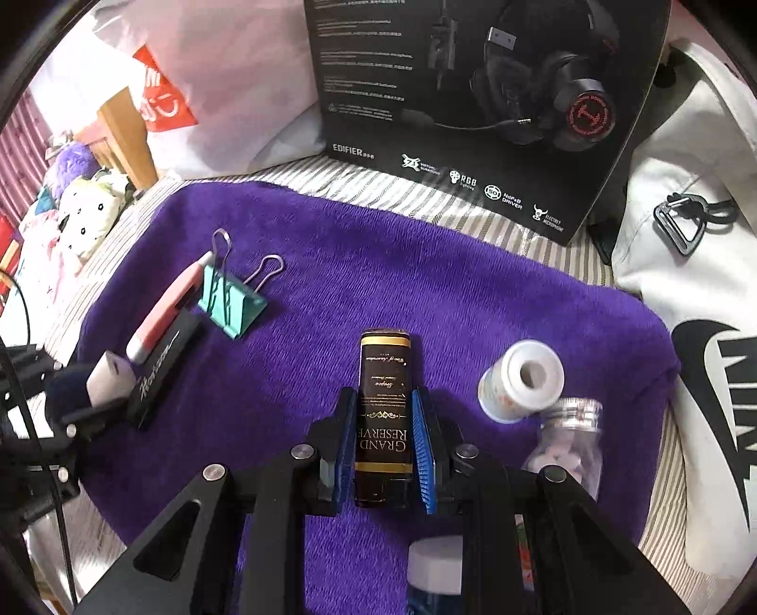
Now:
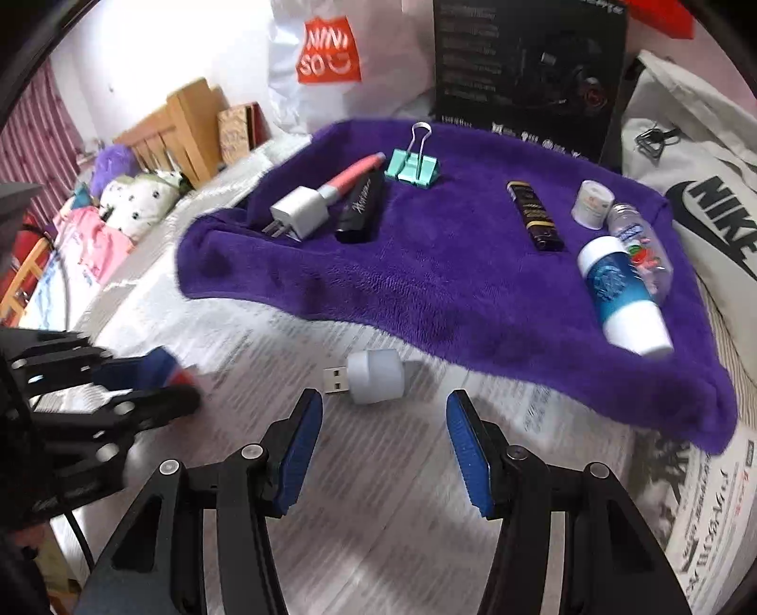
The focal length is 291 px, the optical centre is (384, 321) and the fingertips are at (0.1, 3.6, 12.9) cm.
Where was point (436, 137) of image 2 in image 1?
[278, 220]
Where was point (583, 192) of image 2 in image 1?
[498, 378]
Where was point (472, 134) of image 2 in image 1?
[334, 213]
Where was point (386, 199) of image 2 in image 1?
[192, 362]
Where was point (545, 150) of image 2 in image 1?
[468, 233]
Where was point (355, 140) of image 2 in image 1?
[189, 227]
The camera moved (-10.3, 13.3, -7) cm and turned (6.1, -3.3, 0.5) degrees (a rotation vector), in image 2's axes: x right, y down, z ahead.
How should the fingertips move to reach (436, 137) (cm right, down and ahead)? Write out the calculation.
Same point in image 1: (278, 220)
Lens distortion: too large to triangulate
Estimated depth: about 23.5 cm
Right of the camera: about 4.9 cm
Down from the camera: about -17.5 cm
From the fingertips = (right, down, depth) - fingertips = (4.9, -17.5, 23.5) - (0.1, 3.6, 12.9) = (4.8, -21.1, 10.6) cm
If I closed now, would that point be between the fingertips? no
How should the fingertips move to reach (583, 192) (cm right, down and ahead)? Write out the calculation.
Same point in image 1: (498, 378)
Lens distortion: too large to triangulate
Estimated depth: about 17.0 cm
Right of the camera: about 15.4 cm
Down from the camera: about -10.0 cm
From the fingertips = (right, down, depth) - fingertips = (15.4, -10.0, 17.0) - (0.1, 3.6, 12.9) = (15.3, -13.6, 4.1) cm
If I closed now, would that point be between the fingertips? no
